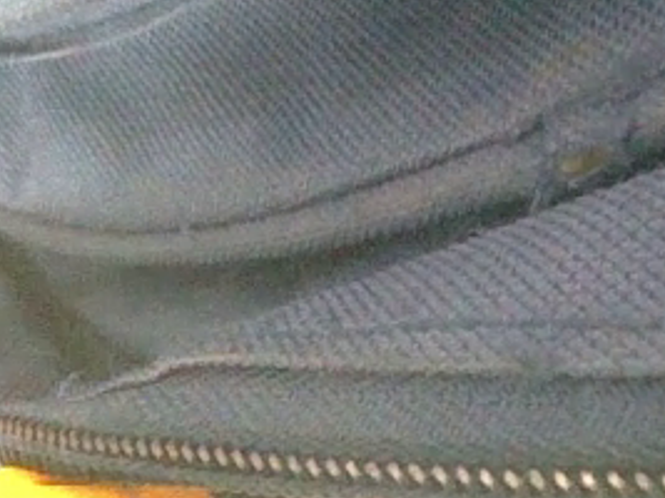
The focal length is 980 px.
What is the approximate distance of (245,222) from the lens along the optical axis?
0.095 meters

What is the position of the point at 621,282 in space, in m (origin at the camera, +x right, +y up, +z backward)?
(0.020, -0.002, -0.067)

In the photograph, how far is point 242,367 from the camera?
0.265 ft

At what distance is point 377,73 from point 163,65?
0.86 inches

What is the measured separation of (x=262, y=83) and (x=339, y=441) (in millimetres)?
32

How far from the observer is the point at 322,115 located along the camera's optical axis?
86 millimetres

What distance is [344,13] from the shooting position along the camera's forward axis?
7.9 centimetres

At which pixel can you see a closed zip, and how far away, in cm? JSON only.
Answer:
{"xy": [514, 476], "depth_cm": 7.1}

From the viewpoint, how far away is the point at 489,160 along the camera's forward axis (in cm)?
7.8

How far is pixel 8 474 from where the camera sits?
0.288ft

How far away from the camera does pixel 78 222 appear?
10.7 centimetres

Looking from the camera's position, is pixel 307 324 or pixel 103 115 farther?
pixel 103 115

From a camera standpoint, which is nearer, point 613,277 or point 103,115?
point 613,277

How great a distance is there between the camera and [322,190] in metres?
0.088

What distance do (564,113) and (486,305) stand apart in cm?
1.6

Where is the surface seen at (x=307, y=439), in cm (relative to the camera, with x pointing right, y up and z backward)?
(-0.2, -1.4, -7.7)
